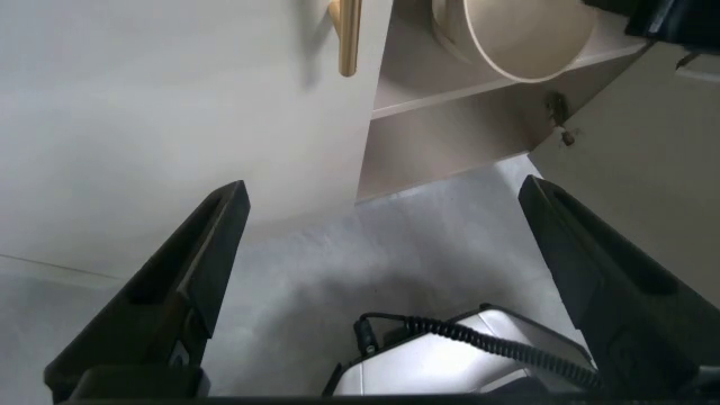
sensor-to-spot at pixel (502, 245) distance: 31.2 in
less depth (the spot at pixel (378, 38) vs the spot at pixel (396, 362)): the spot at pixel (378, 38)
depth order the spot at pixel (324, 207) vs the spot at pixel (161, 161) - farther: the spot at pixel (324, 207)
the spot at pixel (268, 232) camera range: 24.0 in
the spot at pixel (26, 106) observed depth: 7.7 in
